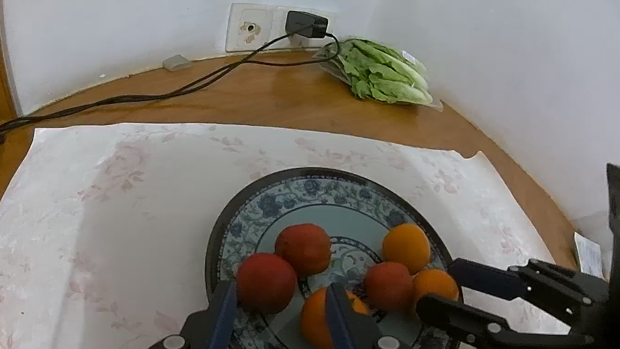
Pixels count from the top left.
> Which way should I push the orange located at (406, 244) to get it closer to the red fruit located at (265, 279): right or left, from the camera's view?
Left
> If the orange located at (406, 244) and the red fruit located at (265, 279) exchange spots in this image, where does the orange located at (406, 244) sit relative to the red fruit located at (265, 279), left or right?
Left
